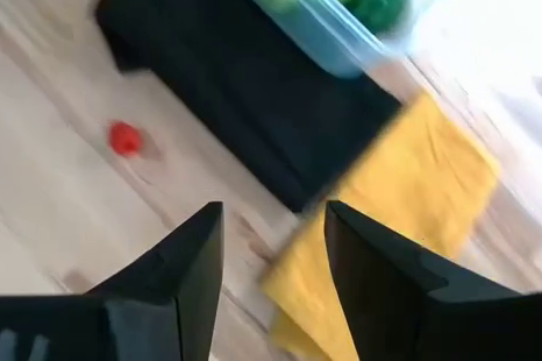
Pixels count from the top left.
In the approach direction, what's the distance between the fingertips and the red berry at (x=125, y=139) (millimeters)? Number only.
174
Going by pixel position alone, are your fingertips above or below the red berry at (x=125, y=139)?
below
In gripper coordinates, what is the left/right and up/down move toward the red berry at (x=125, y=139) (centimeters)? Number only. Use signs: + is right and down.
-10.1, 3.5
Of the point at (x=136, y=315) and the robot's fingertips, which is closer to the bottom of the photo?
the point at (x=136, y=315)
